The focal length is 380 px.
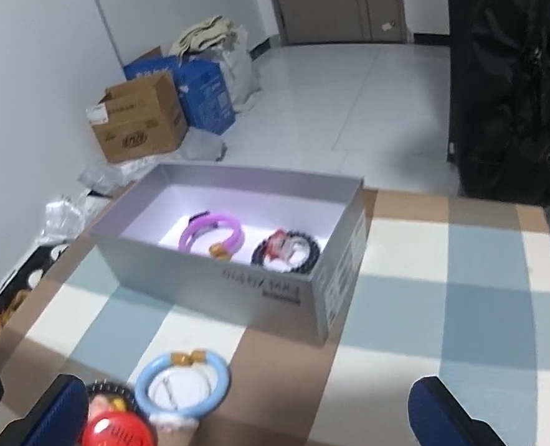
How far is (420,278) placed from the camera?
25.2cm

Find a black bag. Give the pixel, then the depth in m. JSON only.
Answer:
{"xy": [521, 40], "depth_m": 0.307}

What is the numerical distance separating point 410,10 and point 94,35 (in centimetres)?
182.5

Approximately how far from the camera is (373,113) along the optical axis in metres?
1.419

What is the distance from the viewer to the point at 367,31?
7.273ft

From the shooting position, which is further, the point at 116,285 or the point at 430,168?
the point at 430,168

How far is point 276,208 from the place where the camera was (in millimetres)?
301

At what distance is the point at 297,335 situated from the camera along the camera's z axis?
226 millimetres

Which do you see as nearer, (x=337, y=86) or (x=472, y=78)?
(x=472, y=78)

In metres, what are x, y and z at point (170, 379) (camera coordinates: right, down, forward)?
(-0.065, 0.098, 0.221)

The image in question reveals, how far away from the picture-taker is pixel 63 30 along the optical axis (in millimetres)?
1012

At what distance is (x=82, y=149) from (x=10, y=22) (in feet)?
1.686

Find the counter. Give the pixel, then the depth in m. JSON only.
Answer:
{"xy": [390, 338], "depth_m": 0.220}

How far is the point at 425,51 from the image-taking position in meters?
2.011

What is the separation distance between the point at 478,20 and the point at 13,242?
1193 millimetres

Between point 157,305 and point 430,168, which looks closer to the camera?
point 157,305

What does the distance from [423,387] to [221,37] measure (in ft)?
4.951

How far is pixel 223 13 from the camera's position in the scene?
192.5 centimetres

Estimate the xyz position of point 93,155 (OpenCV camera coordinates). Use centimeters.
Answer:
(-62.0, -24.9, 121.3)
